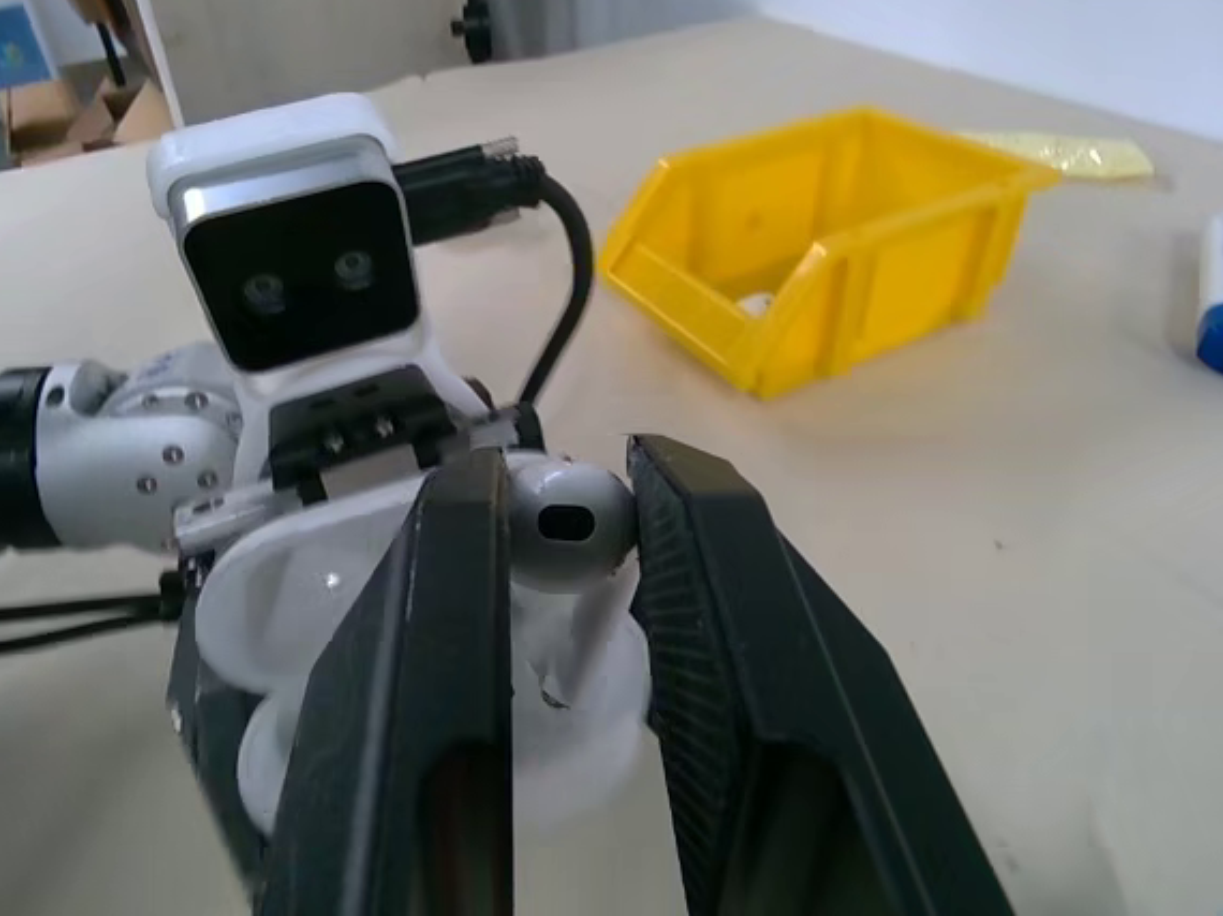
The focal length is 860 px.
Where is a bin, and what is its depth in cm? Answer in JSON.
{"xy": [917, 256], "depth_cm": 36.4}
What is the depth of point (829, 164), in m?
0.46
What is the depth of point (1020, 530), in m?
0.31
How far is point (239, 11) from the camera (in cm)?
102.8
